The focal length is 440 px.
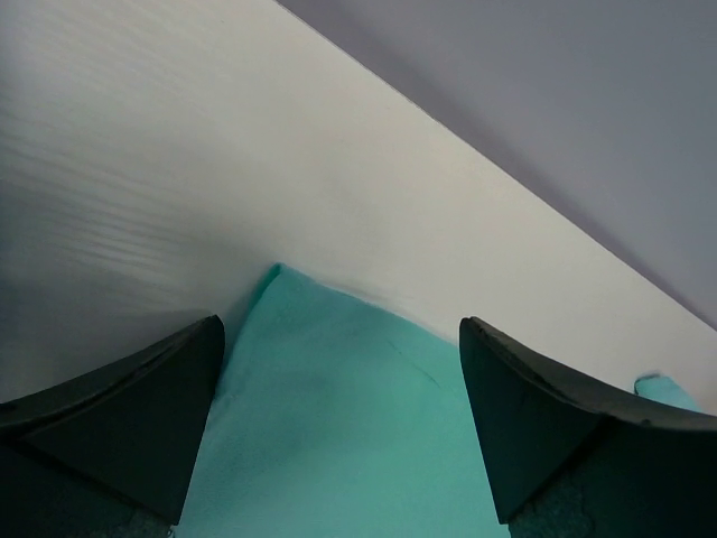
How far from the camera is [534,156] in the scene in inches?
9.44

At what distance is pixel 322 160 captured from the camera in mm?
170

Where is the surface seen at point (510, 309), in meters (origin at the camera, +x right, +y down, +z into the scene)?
(0.089, 0.021, 0.253)

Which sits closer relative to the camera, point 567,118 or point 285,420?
point 285,420

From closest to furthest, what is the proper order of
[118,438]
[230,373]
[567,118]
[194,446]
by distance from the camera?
[118,438] → [194,446] → [230,373] → [567,118]

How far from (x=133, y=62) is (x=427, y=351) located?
0.166 meters

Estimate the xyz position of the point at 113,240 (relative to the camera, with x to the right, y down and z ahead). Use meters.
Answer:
(-0.073, -0.010, 0.131)

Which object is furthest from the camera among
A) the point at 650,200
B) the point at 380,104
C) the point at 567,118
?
the point at 650,200

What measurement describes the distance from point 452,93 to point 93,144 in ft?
0.491

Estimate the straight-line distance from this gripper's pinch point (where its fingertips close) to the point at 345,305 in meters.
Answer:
0.033

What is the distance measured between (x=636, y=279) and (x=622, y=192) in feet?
0.390

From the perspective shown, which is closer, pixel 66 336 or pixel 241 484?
pixel 66 336

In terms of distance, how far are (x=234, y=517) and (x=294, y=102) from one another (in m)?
0.154

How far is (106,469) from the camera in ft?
0.268

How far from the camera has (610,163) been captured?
246mm

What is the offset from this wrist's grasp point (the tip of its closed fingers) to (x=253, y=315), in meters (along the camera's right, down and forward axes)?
(-0.032, -0.002, 0.009)

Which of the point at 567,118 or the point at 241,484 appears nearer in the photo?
the point at 241,484

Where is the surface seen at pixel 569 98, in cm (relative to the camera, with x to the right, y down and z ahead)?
(10.1, -8.3, 20.6)

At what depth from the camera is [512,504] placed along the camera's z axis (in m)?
0.100

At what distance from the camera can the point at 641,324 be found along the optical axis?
14.55 inches

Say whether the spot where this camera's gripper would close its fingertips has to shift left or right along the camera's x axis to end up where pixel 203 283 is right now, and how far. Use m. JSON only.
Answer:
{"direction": "left", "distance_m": 0.046}

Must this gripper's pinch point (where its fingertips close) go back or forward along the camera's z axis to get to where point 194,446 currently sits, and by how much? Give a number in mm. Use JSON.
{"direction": "back", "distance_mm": 25}

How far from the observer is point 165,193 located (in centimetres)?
13.8

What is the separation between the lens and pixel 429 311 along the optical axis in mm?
214

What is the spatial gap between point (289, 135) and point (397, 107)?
0.055m

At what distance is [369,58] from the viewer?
184mm

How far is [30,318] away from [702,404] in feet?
2.063
